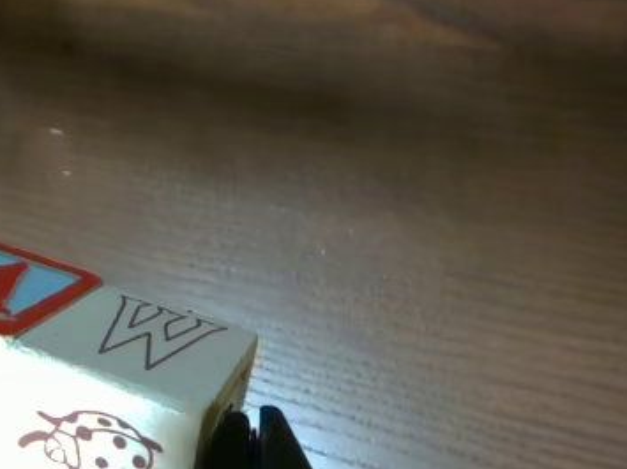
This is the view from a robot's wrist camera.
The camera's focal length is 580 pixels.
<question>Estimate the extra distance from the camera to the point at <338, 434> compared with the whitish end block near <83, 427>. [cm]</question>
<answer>12.8</answer>
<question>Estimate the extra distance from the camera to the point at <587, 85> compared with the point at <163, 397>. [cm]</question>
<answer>11.8</answer>
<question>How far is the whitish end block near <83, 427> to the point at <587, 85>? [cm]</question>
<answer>18.4</answer>
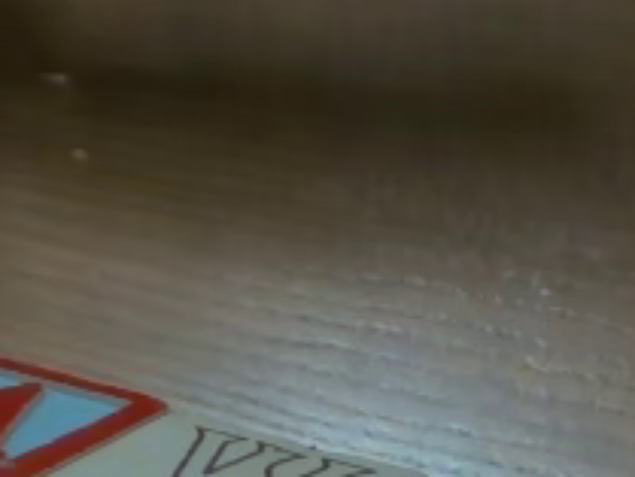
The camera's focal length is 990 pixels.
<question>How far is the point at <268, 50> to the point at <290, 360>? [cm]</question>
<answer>6.4</answer>
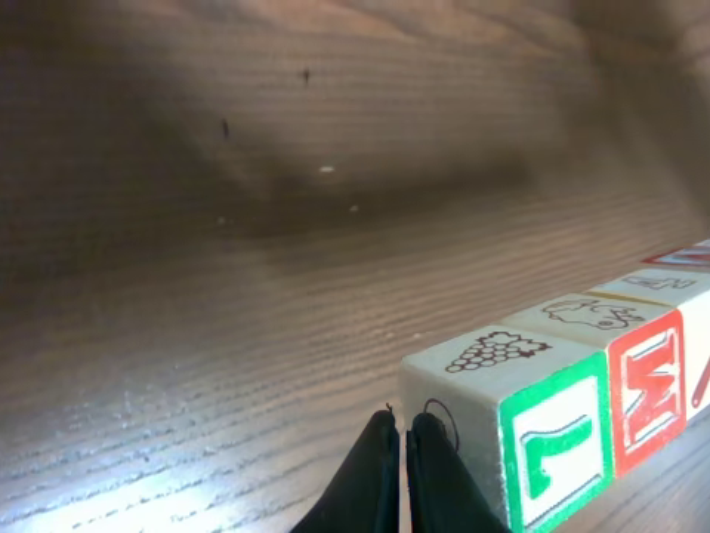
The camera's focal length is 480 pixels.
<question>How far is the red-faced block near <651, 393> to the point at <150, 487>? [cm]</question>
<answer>14.1</answer>
